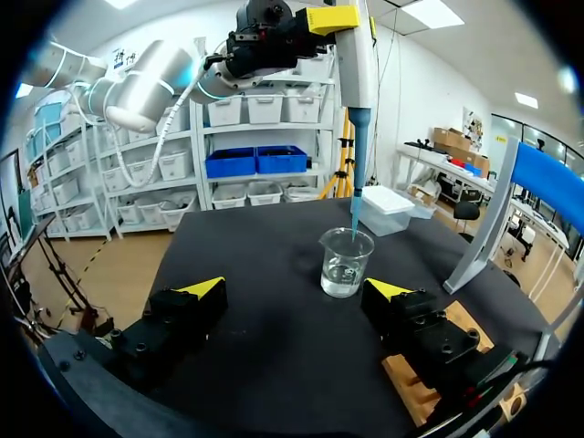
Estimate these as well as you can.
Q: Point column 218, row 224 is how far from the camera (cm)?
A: That's 42.3 cm.
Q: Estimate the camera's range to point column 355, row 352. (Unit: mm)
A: The depth is 172 mm.
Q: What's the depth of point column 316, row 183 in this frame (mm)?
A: Maybe 2245 mm.
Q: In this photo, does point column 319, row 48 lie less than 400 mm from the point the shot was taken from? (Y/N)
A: Y
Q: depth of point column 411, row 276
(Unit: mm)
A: About 275 mm.
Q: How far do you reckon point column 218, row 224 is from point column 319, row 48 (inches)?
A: 15.8 in
